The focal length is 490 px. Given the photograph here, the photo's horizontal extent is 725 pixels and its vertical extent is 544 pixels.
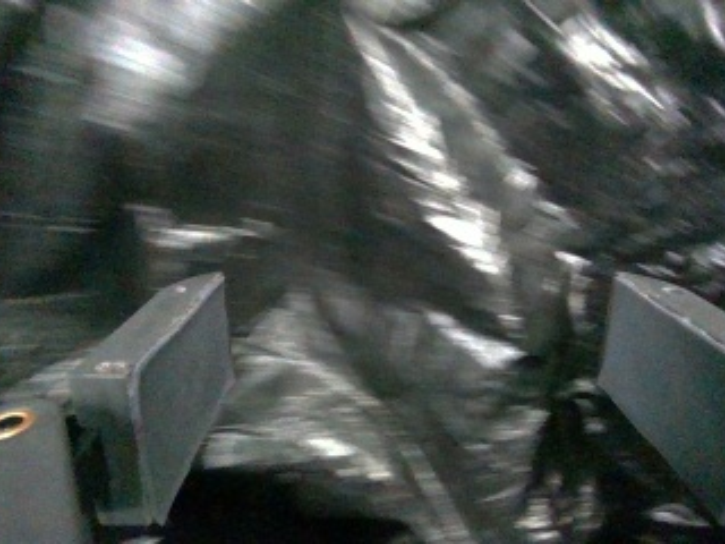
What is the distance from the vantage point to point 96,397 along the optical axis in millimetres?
62

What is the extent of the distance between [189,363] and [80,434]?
0.059ft

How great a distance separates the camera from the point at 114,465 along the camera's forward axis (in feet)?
0.21

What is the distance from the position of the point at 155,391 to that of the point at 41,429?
0.01 meters

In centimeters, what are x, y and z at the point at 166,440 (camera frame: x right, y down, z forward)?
(-2.8, 2.4, 7.0)

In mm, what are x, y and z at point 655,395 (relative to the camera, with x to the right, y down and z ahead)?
(47, 20, 78)

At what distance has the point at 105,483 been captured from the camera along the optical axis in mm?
64

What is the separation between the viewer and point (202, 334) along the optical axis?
8.2 cm

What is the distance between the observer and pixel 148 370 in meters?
0.07

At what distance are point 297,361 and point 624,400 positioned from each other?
0.07 m

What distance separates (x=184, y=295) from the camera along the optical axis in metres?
0.08

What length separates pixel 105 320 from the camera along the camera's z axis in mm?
115

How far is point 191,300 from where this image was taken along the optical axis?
0.08 metres

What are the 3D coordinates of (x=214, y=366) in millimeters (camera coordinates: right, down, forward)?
(-26, 16, 86)

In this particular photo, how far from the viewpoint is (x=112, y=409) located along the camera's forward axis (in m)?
0.06
